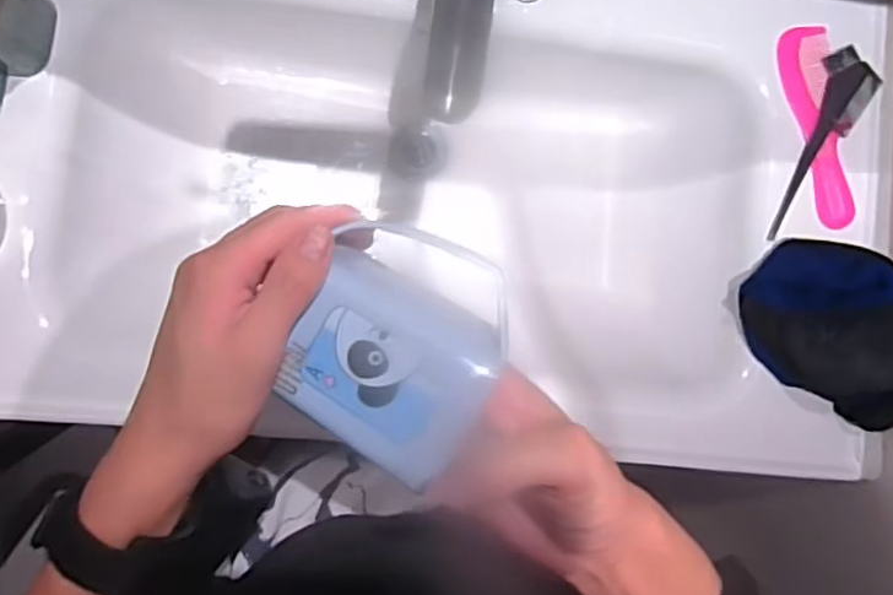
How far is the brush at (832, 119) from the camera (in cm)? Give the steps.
Edges: (878, 74), (766, 238)
True size across the line of sight ≈ 17.4 cm
Size in the image = √((878 - 766)² + (238 - 74)²) = 199 px
Focal length ≈ 720 px
Distance from the camera = focal length × true size / size in the image = 720 × 17.4 / 199 = 63.0 cm
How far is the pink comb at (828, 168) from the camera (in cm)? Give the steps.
Edges: (810, 25), (826, 230)
True size across the line of sight ≈ 18.2 cm
Size in the image = √((826 - 810)² + (230 - 25)²) = 206 px
Distance from the camera = focal length × true size / size in the image = 720 × 18.2 / 206 = 63.6 cm
